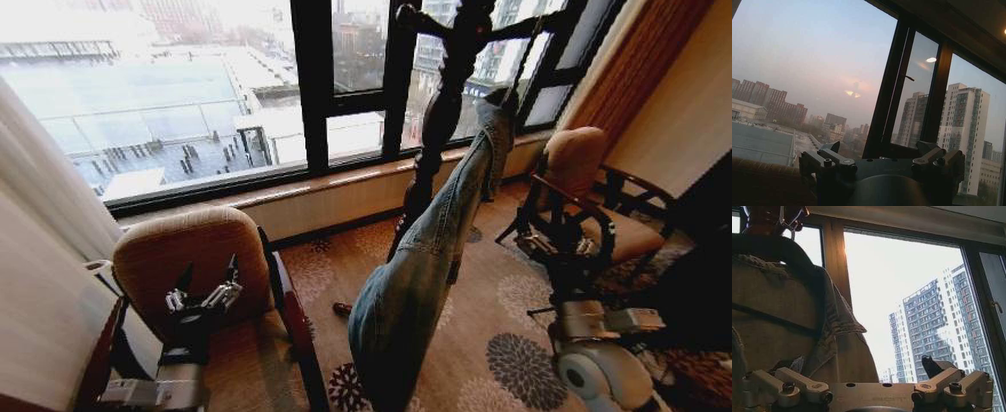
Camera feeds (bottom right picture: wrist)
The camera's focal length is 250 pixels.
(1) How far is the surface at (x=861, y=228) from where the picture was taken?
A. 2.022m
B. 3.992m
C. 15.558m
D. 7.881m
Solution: A
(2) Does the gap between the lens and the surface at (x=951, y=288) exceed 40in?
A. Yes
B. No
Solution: A
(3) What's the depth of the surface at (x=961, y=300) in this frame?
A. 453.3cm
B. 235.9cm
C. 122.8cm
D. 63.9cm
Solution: B
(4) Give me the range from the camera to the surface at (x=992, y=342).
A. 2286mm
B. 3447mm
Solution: A
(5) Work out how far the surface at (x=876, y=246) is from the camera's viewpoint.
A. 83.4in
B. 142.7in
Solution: A
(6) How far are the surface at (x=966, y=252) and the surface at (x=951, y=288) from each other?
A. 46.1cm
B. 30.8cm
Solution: A
